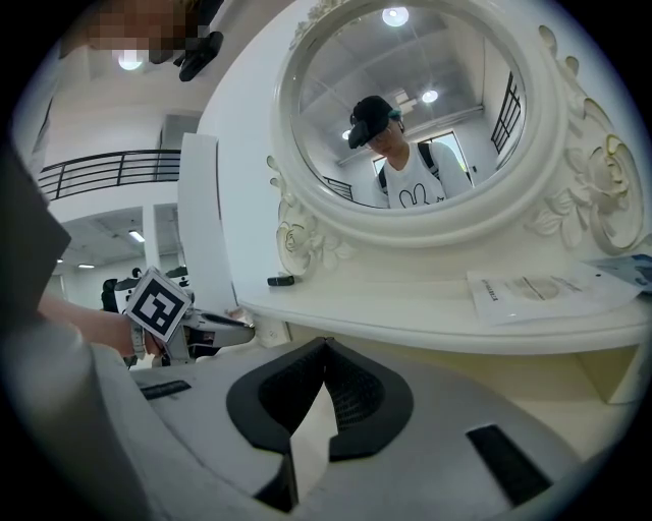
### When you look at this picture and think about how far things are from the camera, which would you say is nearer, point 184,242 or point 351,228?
Point 351,228.

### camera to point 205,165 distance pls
Approx. 768 mm.

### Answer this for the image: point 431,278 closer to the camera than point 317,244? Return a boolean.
True

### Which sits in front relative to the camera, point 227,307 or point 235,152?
Point 235,152.

